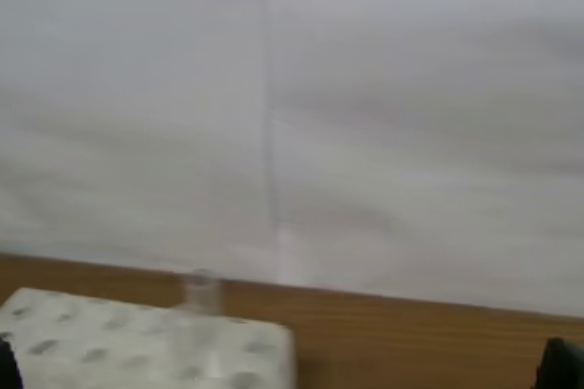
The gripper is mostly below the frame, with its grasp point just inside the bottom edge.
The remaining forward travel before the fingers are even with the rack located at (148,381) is 13.0 centimetres.
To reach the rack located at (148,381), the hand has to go left.
